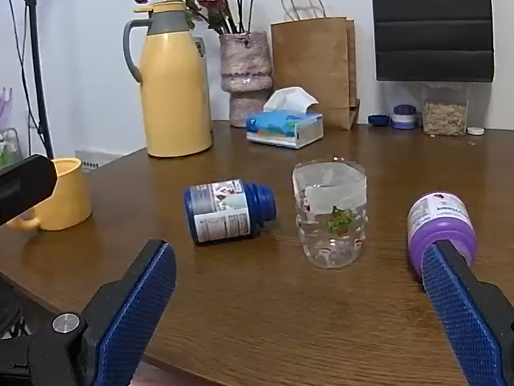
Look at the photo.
Approaching the cup at <69, 206> to sweep it apart from the purple bottle at <439, 215>: come at it from the left or right, in camera terms? Answer: right
From the camera's angle, does the purple bottle at <439, 215> head right if it's pushed at the yellow thermos jug at <171, 76>? Answer: no
Advising a photographer using on-camera flash on two matching objects: which risks being overexposed, the yellow thermos jug at <171, 76> or the cup at <69, 206>? Answer: the cup
Does nudging the blue-capped jar at <227, 209> toward the left edge of the picture mean closing in on the cup at <69, 206> sideways? Answer: yes
To slide the yellow thermos jug at <171, 76> away from the centre of the photo, which side of it should I push, right or left? Answer: right
